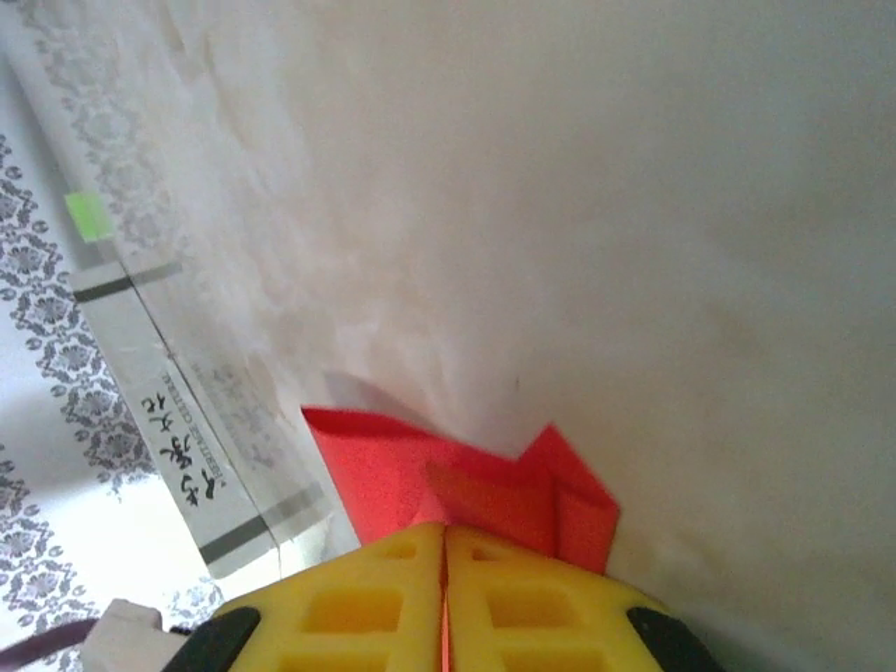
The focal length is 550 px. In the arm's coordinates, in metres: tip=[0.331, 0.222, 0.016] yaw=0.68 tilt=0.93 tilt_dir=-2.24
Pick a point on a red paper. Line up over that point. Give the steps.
Red paper: pixel (399, 476)
Spot straight below the gripper: (480, 530)
Error right in the picture ≈ -0.015 m
Error up in the picture ≈ 0.005 m
Picture right, in the arm's axes = (cos(yaw), sin(yaw)) = (cos(0.68), sin(0.68)) = (0.778, 0.629)
Picture up, in the arm's axes = (-sin(yaw), cos(yaw)) = (-0.629, 0.778)
Move = error right · picture right + error up · picture up = -0.015 · (0.778, 0.629) + 0.005 · (-0.629, 0.778) = (-0.015, -0.006) m
Goal = tip + move = (0.331, 0.222) + (-0.015, -0.006) = (0.316, 0.216) m
Length of the move = √((-0.015)² + (-0.006)²) = 0.016 m
Lined up before moving (within 0.02 m)? 0.016 < 0.02, so yes
